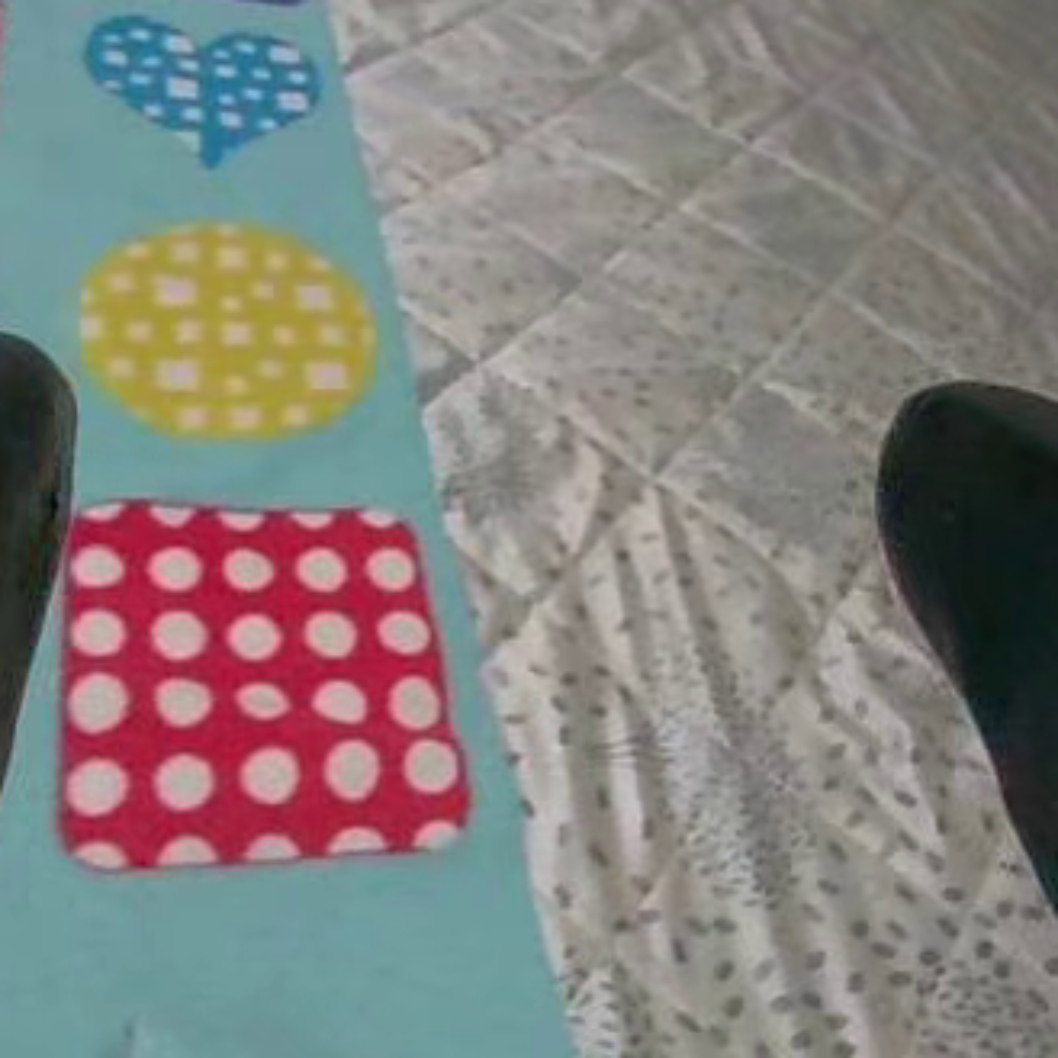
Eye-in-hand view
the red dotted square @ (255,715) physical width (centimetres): 13.1
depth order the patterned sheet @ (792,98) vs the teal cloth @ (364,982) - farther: patterned sheet
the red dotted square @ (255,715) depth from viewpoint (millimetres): 434
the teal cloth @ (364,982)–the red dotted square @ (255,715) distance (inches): 3.6
